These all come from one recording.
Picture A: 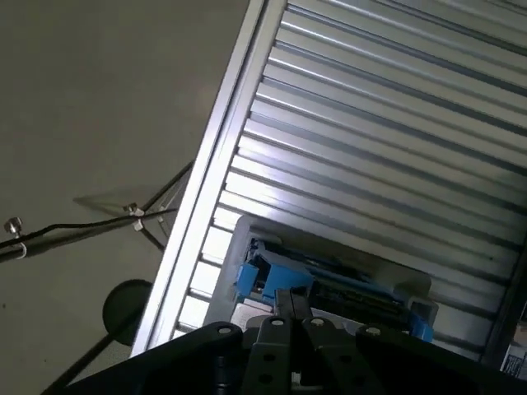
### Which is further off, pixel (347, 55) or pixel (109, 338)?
pixel (109, 338)

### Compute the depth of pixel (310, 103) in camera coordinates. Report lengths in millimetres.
343

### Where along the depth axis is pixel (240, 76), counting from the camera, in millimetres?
346

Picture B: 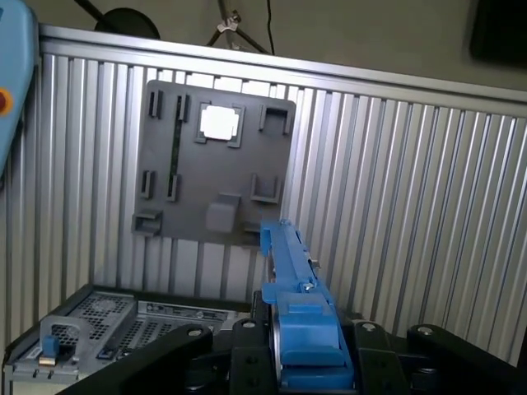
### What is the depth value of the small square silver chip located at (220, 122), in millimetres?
442

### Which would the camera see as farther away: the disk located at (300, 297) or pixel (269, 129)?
pixel (269, 129)

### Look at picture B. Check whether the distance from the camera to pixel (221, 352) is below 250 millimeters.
yes

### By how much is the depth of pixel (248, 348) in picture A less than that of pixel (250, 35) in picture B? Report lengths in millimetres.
1085

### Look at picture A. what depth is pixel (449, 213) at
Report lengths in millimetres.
345

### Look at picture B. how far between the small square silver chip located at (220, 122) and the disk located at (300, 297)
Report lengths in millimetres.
354

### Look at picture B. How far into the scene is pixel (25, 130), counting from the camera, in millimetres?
444

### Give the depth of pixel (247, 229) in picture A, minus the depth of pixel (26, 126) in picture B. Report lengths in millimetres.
-106

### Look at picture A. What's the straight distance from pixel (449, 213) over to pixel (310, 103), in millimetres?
188

